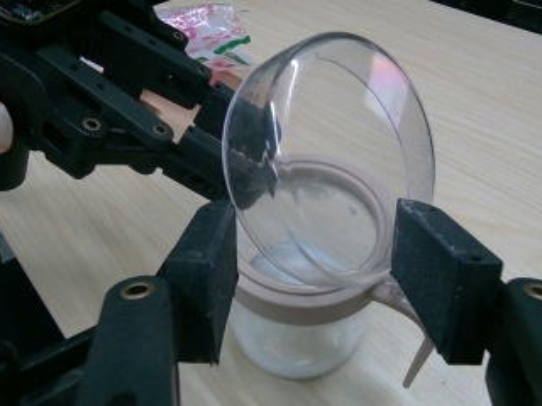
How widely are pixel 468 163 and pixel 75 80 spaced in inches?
11.54

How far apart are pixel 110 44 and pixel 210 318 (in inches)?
5.38

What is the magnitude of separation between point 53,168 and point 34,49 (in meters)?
0.22

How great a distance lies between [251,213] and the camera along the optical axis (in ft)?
0.44

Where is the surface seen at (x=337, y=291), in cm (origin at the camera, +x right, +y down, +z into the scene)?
(2.5, 3.4, 13.8)

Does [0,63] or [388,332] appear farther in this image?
[388,332]

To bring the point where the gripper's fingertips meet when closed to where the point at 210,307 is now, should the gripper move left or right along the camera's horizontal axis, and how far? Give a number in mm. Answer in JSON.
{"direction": "left", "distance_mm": 24}

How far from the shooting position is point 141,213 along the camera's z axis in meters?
0.28

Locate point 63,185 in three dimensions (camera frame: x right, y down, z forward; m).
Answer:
(-0.166, -0.014, 0.300)

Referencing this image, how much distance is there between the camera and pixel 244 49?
44.4 centimetres

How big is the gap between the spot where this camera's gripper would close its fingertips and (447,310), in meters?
0.05

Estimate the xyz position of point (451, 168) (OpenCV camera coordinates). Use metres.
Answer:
(0.150, -0.029, 0.300)

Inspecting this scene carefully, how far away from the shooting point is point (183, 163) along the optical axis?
0.14 m

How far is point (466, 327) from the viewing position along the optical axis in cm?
7.1

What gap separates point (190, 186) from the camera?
0.15 m

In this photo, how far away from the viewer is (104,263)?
0.822 ft

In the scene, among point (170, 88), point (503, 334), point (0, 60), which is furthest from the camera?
point (170, 88)

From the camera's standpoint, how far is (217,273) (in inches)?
2.85

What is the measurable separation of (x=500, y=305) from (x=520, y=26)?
2255mm

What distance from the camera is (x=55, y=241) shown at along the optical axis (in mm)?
264

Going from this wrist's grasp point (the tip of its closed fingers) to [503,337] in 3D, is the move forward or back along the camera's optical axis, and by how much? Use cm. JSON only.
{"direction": "back", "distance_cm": 4.7}

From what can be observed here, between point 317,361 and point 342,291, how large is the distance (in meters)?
0.08

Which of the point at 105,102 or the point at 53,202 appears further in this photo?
the point at 53,202

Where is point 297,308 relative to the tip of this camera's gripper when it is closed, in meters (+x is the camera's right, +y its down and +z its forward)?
(-0.003, 0.033, 0.025)

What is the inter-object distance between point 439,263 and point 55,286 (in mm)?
243

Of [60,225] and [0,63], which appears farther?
[60,225]

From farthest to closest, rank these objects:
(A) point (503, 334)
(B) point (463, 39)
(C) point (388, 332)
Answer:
(B) point (463, 39) → (C) point (388, 332) → (A) point (503, 334)
